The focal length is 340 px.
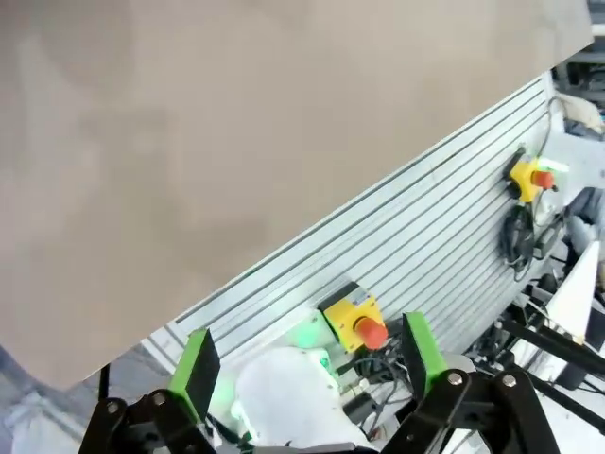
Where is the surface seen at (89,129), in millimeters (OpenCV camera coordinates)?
(-164, -78, 215)

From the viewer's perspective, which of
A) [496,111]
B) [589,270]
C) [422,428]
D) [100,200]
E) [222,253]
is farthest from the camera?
[589,270]

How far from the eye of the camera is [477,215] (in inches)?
25.63

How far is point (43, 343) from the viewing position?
0.24 metres

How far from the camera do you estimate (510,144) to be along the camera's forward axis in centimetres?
64.3

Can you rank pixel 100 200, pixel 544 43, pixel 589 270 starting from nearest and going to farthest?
pixel 100 200
pixel 544 43
pixel 589 270

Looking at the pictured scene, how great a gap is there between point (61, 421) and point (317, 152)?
1645 mm

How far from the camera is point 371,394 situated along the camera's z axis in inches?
24.94

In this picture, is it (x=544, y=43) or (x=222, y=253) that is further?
(x=544, y=43)

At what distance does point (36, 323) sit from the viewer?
229mm

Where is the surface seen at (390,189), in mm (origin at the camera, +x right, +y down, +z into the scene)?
(135, -69, 531)

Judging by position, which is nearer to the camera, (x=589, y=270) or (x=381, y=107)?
(x=381, y=107)

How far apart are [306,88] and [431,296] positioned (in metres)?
0.52

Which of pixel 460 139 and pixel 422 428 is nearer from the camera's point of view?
pixel 422 428

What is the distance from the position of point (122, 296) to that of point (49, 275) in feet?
0.22

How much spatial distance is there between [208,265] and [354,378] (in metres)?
0.40

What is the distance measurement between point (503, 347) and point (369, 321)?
52.6 centimetres

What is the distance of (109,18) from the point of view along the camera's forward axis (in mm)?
194

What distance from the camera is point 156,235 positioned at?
0.861ft

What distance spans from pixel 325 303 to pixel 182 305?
0.946 feet

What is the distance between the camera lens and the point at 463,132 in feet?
1.87

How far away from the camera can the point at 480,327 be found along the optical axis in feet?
2.58

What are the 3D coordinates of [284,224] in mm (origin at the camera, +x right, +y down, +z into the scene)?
(-20, -7, 311)
